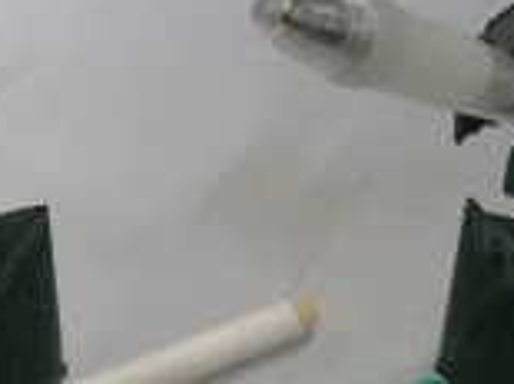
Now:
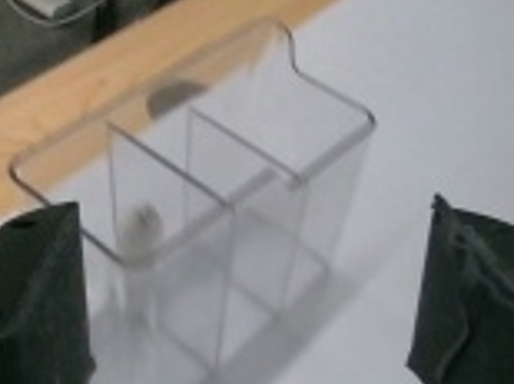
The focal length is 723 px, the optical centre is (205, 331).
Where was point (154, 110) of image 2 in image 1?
out of view
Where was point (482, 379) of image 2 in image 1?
on the gripper
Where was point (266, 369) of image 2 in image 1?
out of view
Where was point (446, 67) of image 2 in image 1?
out of view
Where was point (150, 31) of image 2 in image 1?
out of view
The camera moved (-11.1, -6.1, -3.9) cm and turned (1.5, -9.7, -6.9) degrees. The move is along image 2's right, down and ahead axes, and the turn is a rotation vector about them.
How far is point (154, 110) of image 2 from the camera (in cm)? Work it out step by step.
Same point in image 1: out of view, so can't triangulate
Estimated depth ≈ 26.0 cm
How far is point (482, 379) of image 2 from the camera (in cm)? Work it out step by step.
Same point in image 1: it moves with the camera, so can't triangulate
Estimated depth ≈ 9.9 cm
